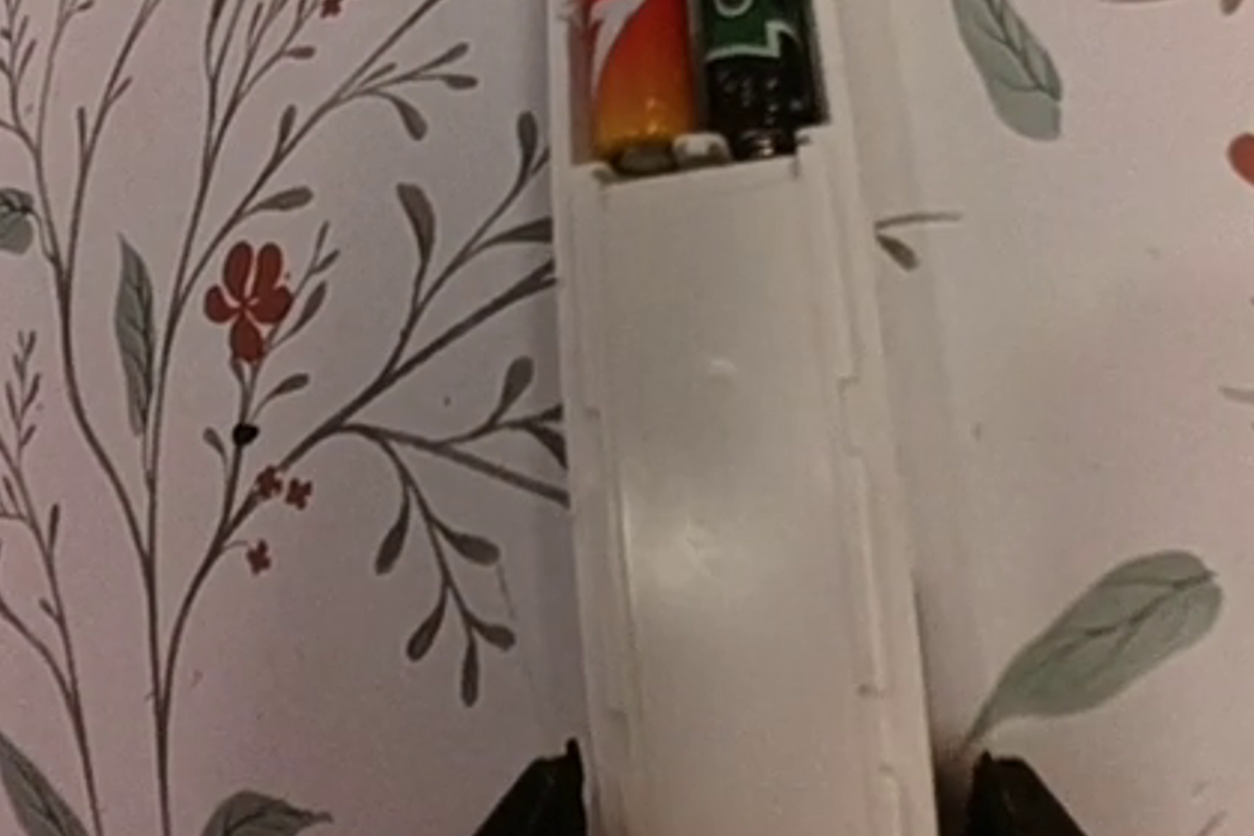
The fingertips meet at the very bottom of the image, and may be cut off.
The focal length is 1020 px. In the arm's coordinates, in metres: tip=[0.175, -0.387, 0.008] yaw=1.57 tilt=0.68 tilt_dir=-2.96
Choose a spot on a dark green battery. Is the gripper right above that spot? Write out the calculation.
Dark green battery: pixel (759, 70)
Spot straight below the gripper: (778, 804)
Offset right in the image ~ 0.000 m
Offset up in the image ~ 0.073 m
Image right, in the arm's axes = (cos(yaw), sin(yaw)) = (cos(1.57), sin(1.57)) = (0.001, 1.000)
Image up, in the arm's axes = (-sin(yaw), cos(yaw)) = (-1.000, 0.001)
Move = offset right * image right + offset up * image up = 0.000 * (0.001, 1.000) + 0.073 * (-1.000, 0.001) = (-0.073, 0.000) m
Goal = tip + move = (0.175, -0.387) + (-0.073, 0.000) = (0.102, -0.387) m
Distance to move = sqrt((-0.073)**2 + 0.000**2) = 0.073 m
Lined up (within 0.02 m)? 0.073 >= 0.02, so no
